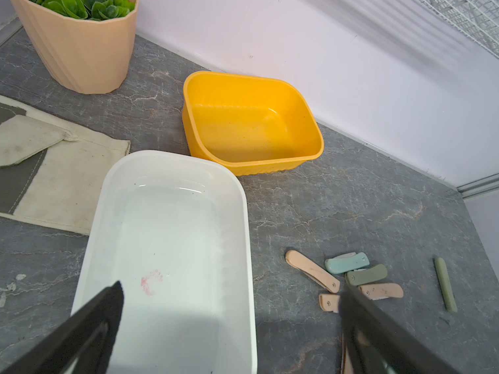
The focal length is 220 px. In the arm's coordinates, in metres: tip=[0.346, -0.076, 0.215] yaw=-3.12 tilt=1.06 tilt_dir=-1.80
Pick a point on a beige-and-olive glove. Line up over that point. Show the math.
Beige-and-olive glove: at (8, 157)
Where the gripper would land: (153, 310)
Offset right in the picture ≈ -0.184 m
Offset up in the picture ≈ 0.138 m
Picture right, in the arm's axes = (cos(yaw), sin(yaw)) = (cos(-3.12), sin(-3.12)) = (-1.000, -0.022)
Picture up, in the arm's axes = (-sin(yaw), cos(yaw)) = (0.022, -1.000)
Move = offset right × picture right + offset up × picture up = -0.184 × (-1.000, -0.022) + 0.138 × (0.022, -1.000) = (0.187, -0.134) m
New position = tip + move = (0.346, -0.076) + (0.187, -0.134) = (0.533, -0.210) m
Distance to move = √(0.187² + (-0.134)²) = 0.230 m
Already lined up (within 0.02 m)? 0.230 ≥ 0.02, so no
